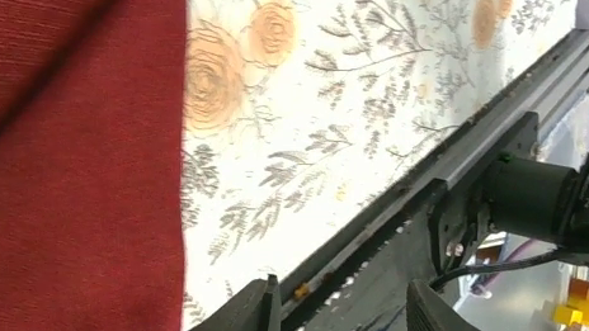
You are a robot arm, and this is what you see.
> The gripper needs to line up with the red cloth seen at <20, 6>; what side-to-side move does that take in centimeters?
left: 8.5
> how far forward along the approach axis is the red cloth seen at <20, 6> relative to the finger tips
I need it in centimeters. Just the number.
5.5
